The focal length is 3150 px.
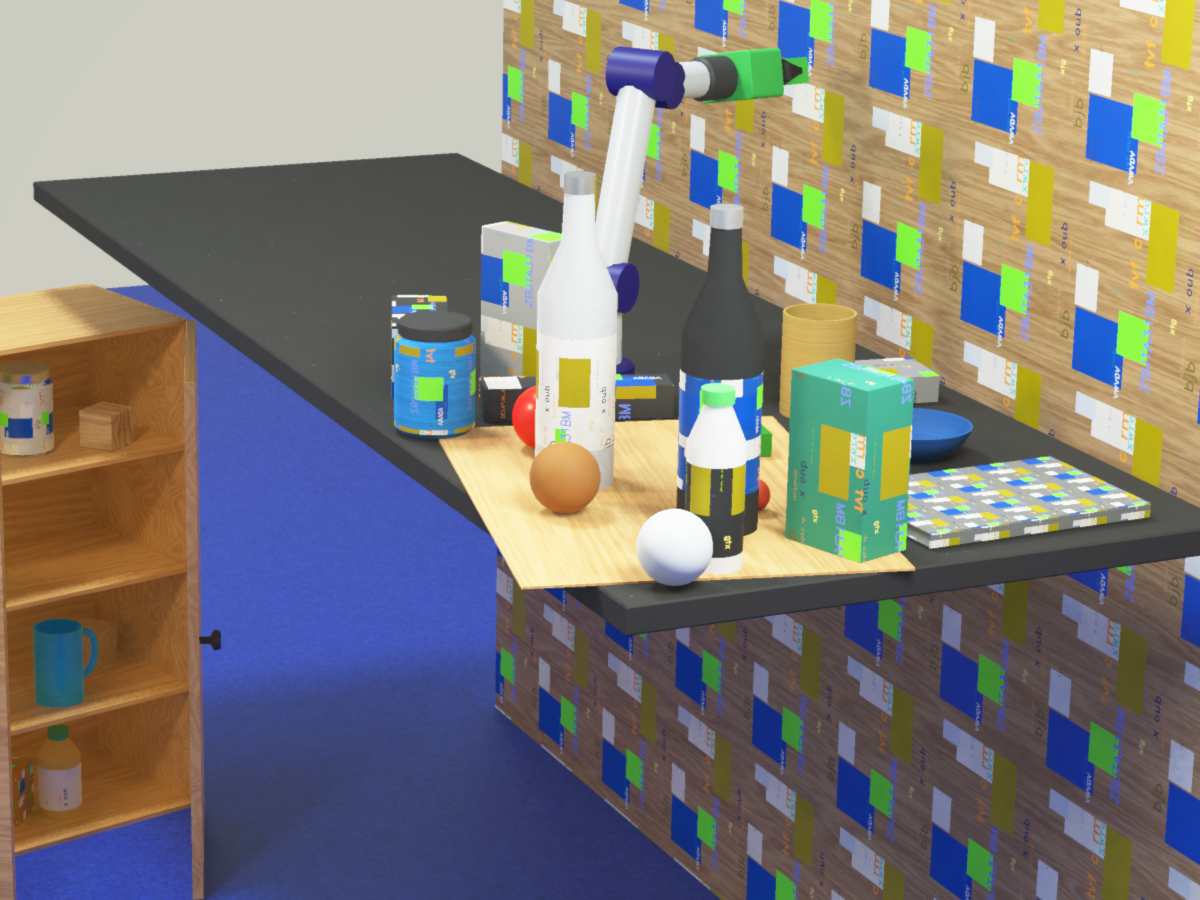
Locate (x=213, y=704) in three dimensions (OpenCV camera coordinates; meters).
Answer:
(-0.601, 0.396, 4.889)

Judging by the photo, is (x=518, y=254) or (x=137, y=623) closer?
(x=518, y=254)

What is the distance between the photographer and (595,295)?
9.705ft

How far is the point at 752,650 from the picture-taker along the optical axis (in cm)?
407.3

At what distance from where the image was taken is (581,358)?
9.740ft

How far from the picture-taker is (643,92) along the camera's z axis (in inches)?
130.08

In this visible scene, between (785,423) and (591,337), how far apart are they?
1.193ft

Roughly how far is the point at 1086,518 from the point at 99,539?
1.962 meters

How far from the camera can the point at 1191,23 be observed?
3.068 metres

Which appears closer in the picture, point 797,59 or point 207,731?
point 797,59

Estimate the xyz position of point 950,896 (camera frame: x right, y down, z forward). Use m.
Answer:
(0.409, 0.521, 3.671)

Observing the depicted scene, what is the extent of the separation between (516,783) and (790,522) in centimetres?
181.1

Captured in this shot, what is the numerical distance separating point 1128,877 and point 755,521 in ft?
2.329

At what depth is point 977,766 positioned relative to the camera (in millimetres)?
3585

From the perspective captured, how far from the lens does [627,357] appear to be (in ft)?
11.491

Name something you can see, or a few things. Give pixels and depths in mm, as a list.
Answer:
- ball (674, 547): 2709 mm
- bottle (718, 476): 2754 mm

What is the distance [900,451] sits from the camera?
2.819 meters

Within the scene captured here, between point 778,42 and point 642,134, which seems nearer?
point 642,134
